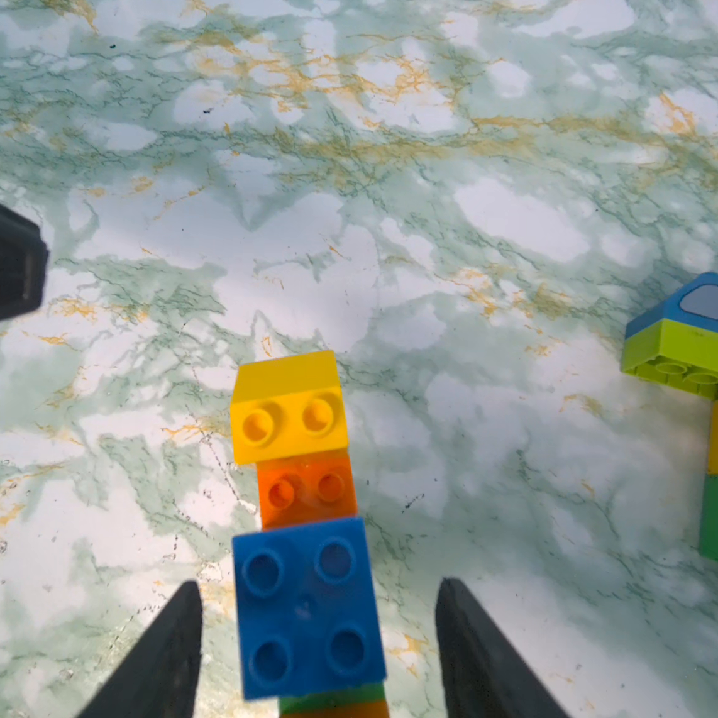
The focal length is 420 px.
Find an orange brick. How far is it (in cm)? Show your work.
Pixel: (307, 488)
Endpoints: (259, 496), (353, 481)
Apparent size = √((353 - 259)² + (496 - 481)²) = 95 px
Real size ≈ 2.7 cm
Depth = focal length · real size / apparent size = 420 · 2.7 / 95 = 11.9 cm
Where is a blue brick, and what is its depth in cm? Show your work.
Pixel: (311, 648)
Endpoints: (238, 619), (375, 599)
Apparent size = √((375 - 238)² + (619 - 599)²) = 138 px
Real size ≈ 3.1 cm
Depth = focal length · real size / apparent size = 420 · 3.1 / 138 = 9.4 cm
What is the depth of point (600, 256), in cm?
25.6
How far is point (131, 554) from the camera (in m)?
0.225
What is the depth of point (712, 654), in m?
0.196
